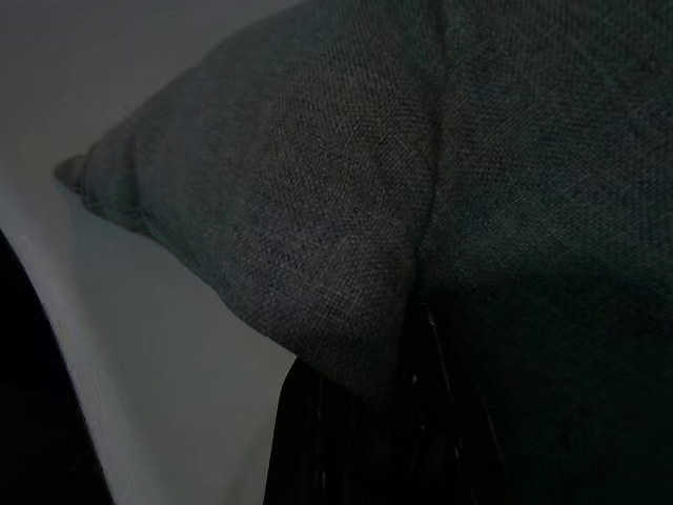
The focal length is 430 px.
range to the spot at <541, 64>	7.8 cm
real distance the spot at <517, 99> to the spot at <351, 337>	5.5 cm
spatial distance the spot at <541, 64> to the spot at <536, 39>	0.5 cm
camera range to the spot at <351, 337>	6.9 cm
depth to the spot at <536, 39>	7.9 cm
straight-line distance the spot at <309, 328> to the spot at <613, 388>	6.2 cm
